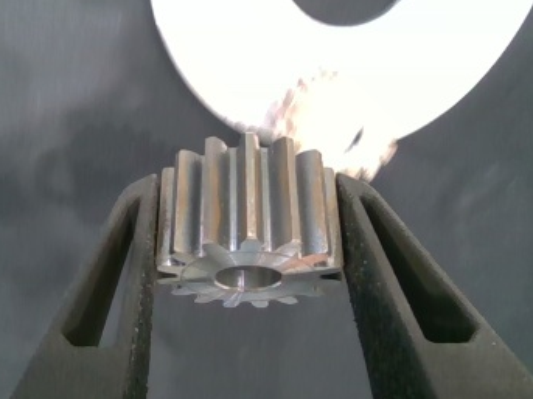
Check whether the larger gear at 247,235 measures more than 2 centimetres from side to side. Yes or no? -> Yes
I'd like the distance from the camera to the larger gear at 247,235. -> 3.9 inches
